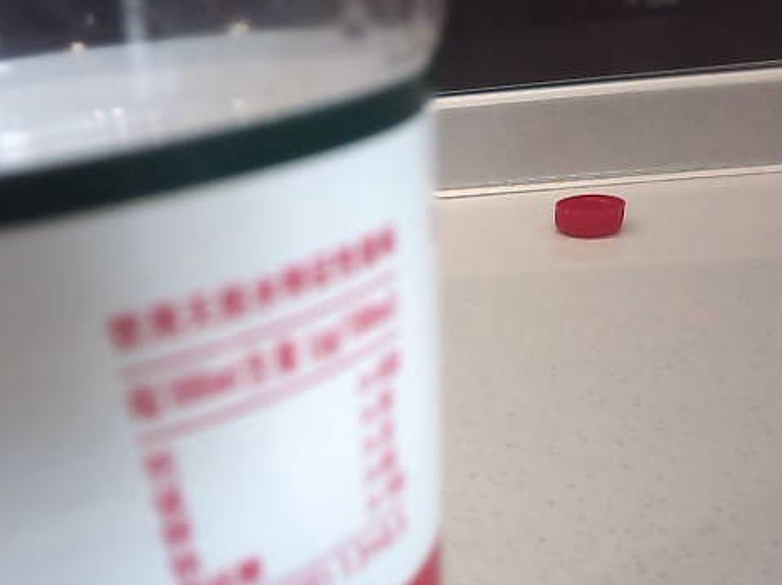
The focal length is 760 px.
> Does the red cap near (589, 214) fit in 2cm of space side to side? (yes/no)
no
